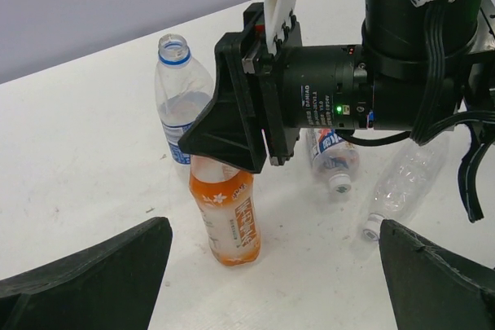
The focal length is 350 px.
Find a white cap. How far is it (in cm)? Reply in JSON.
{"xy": [370, 231], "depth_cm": 46.7}
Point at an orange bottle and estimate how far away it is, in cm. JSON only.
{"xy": [220, 184], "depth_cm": 31.2}
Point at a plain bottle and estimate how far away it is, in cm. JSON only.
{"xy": [409, 176], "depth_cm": 53.8}
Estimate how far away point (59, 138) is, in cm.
54.0
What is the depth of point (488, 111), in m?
0.200
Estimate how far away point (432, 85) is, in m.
0.191
